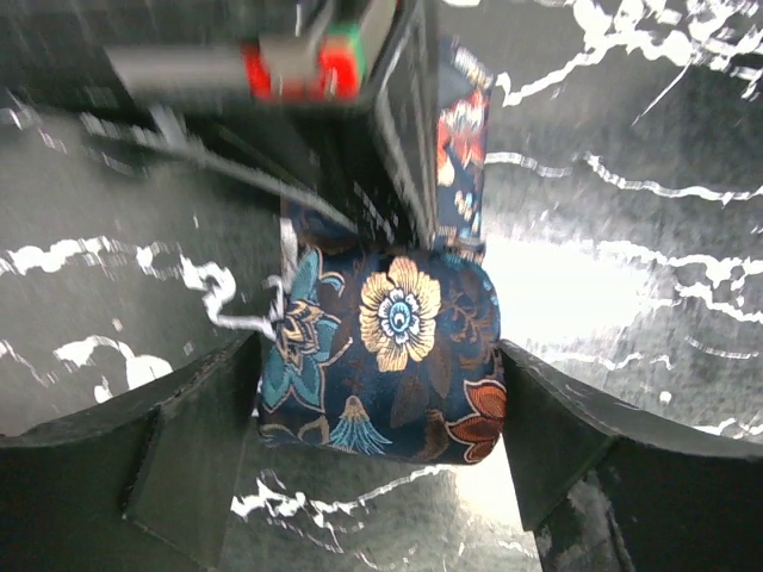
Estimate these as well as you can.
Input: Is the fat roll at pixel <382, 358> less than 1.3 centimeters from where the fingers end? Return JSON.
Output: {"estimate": false}
